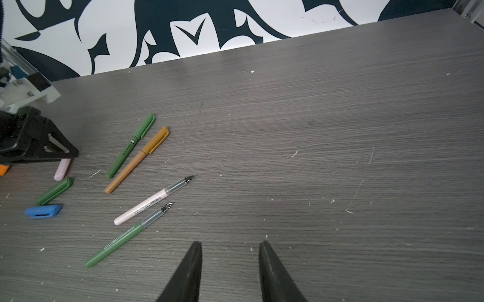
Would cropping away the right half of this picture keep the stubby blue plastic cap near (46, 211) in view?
yes
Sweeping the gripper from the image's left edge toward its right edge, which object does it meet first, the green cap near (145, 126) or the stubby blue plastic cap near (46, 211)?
the stubby blue plastic cap
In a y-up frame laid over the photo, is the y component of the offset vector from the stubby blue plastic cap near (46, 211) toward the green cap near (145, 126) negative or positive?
positive
